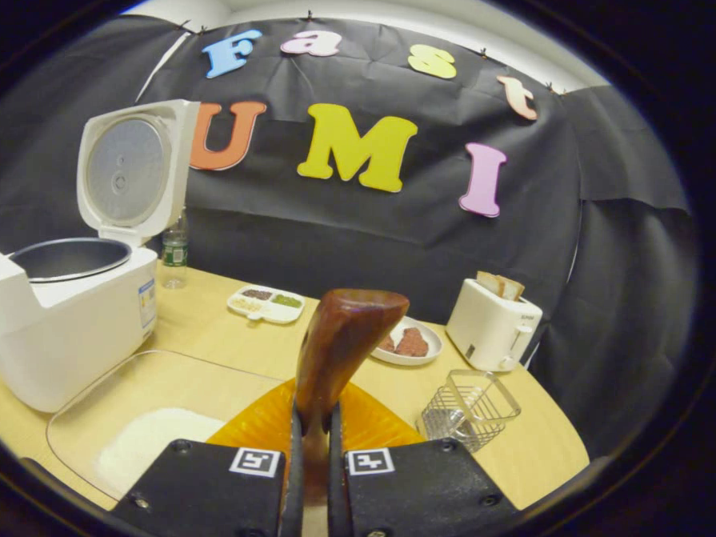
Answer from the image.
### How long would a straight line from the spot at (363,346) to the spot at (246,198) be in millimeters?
Roughly 784 mm.

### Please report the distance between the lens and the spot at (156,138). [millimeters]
Roughly 228 mm.

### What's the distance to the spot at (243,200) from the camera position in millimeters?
Roughly 727 mm.

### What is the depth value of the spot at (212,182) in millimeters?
Roughly 682 mm.

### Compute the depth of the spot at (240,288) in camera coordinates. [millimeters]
Roughly 592 mm.

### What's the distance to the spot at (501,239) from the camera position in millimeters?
Roughly 846 mm.

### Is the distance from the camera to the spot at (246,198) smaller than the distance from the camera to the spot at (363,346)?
No.

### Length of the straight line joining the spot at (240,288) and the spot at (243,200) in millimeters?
Roughly 338 mm.

